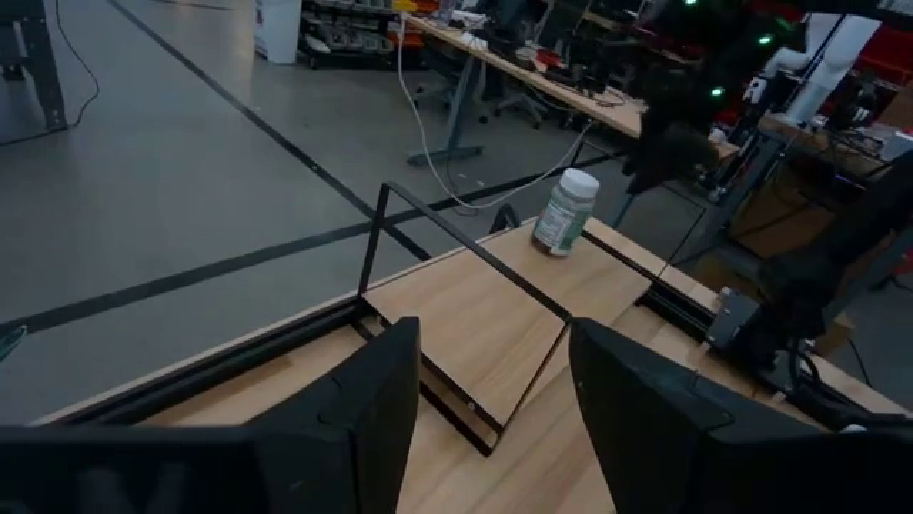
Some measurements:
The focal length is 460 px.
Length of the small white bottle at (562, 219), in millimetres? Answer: Around 119mm long.
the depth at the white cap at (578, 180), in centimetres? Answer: About 62.0cm from the camera.
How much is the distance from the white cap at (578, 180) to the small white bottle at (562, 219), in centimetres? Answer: The distance is about 5.5cm.
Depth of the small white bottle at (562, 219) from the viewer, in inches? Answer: Close to 24.9in.
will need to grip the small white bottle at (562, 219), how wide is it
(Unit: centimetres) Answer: Maybe 5.6cm.
